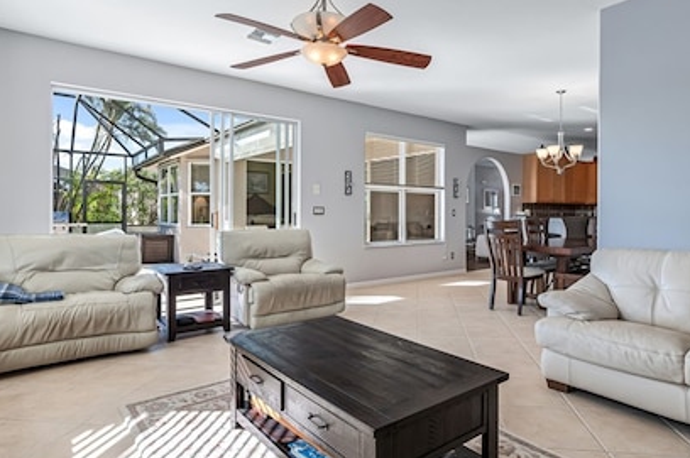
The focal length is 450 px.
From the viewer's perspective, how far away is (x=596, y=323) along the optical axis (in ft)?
8.39

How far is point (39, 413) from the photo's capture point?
2.62 metres

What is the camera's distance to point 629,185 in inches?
126

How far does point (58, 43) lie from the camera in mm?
4269

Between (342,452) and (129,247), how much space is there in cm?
321

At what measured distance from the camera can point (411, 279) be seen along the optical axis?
7192 millimetres

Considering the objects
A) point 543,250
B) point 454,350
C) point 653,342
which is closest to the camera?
point 653,342

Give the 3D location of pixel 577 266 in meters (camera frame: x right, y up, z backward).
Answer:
(2.79, -0.43, -5.20)

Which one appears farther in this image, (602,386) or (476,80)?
(476,80)

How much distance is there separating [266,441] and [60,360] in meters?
2.10

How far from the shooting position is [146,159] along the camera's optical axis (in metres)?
7.40

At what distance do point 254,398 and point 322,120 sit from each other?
4.47 metres

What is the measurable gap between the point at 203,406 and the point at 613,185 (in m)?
3.22

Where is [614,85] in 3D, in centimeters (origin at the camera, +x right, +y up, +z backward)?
(207, 110, -325)

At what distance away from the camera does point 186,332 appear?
4142 millimetres

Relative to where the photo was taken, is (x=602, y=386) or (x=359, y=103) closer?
(x=602, y=386)

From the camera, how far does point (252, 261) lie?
470 centimetres

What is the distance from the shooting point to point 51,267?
148 inches

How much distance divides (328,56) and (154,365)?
2491 mm

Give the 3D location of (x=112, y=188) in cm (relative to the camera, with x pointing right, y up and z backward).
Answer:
(-346, 63, -698)

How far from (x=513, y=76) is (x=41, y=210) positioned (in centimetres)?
503

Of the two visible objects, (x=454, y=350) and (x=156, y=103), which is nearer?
(x=454, y=350)

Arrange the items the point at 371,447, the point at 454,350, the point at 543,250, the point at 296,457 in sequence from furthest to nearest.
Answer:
the point at 543,250 → the point at 454,350 → the point at 296,457 → the point at 371,447
